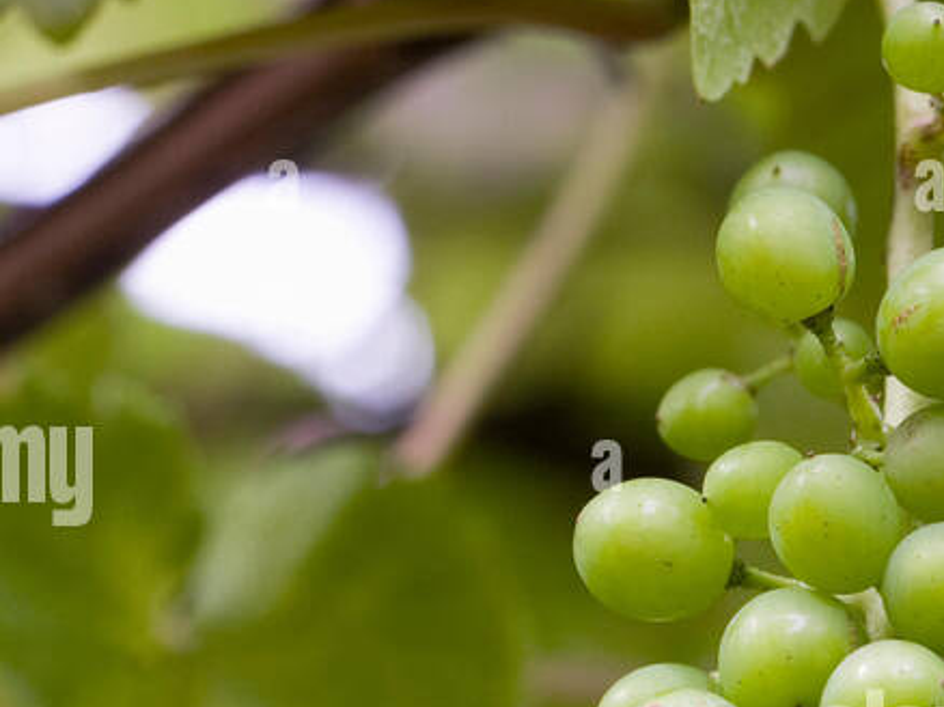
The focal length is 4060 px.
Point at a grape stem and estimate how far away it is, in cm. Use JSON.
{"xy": [529, 281], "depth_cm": 48.6}
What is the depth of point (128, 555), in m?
0.444
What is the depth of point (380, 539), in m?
0.442
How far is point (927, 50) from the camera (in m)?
0.306
